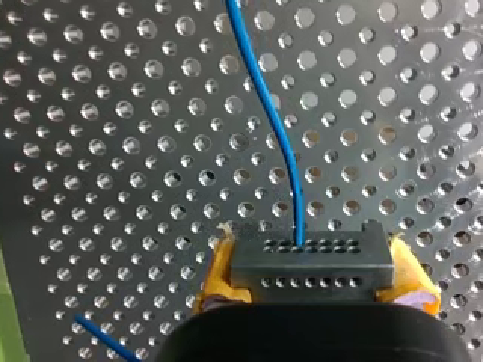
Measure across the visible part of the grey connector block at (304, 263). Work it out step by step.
Actual size ≈ 4.0 cm
Endpoints: (231, 265), (391, 261)
Size in the image = √((391 − 231)² + (265 − 261)²) = 160 px
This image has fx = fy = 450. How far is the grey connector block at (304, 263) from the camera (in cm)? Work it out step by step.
Depth = focal length × actual size / size in the image = 450 × 4.0 / 160 = 11.2 cm
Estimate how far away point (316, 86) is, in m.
0.232
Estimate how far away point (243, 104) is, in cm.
23.9
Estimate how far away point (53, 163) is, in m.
0.264
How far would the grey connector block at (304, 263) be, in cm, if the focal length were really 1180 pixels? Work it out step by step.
Depth = focal length × actual size / size in the image = 1180 × 4.0 / 160 = 29.5 cm
